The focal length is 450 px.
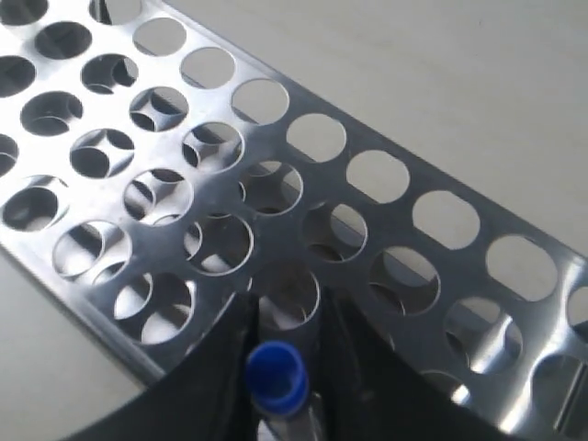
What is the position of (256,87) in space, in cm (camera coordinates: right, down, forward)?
(-2.3, -7.2, 28.8)

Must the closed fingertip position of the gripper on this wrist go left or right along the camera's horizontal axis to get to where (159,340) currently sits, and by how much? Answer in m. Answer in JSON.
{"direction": "left", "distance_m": 0.038}

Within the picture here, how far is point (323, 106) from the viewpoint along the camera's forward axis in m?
0.166

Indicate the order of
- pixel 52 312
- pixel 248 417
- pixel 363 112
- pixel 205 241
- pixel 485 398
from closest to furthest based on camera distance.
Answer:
pixel 248 417, pixel 485 398, pixel 205 241, pixel 52 312, pixel 363 112

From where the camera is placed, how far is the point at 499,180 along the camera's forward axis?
261 mm

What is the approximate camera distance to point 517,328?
13.4 centimetres

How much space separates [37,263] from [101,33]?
97 millimetres

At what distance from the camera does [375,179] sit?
25.8cm

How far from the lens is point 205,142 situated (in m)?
0.163

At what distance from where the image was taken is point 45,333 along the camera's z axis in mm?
205

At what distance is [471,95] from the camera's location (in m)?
0.293

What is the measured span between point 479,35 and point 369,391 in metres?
0.314

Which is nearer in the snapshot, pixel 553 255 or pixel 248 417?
pixel 248 417

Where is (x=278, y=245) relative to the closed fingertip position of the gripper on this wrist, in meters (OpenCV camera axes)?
(-0.004, -0.018, 0.019)

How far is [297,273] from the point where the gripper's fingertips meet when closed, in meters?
0.019

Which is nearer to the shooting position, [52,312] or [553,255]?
[553,255]

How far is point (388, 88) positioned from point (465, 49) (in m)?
0.070

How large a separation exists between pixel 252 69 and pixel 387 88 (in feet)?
0.470

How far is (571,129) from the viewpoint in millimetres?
283

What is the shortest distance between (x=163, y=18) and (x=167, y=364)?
0.137 meters

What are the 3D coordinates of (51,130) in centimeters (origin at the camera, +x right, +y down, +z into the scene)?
(-8.7, -2.6, 16.4)

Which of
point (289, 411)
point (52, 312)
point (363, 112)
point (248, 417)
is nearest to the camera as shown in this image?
point (248, 417)

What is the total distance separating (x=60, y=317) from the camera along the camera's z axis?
20.8 centimetres

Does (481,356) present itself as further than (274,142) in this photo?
No

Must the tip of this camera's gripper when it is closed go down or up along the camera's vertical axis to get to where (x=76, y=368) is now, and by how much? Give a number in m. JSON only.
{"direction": "down", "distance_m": 0.040}

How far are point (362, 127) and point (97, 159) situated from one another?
9.4 centimetres

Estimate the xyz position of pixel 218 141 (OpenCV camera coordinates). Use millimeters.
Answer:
(-27, -22, 164)
